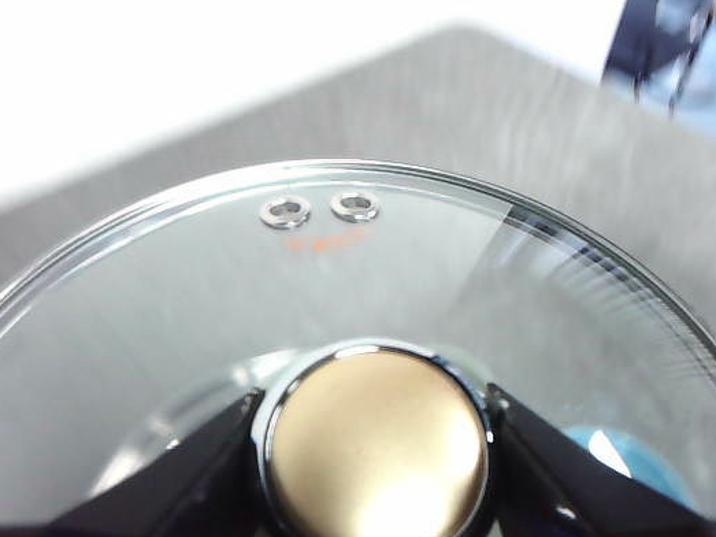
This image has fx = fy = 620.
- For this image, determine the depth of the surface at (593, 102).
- 87.2 centimeters.
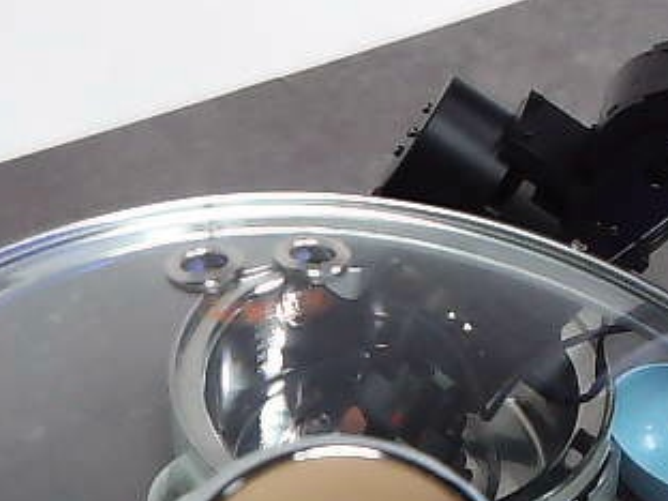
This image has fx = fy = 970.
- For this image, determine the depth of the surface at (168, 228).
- 19.7 centimeters.
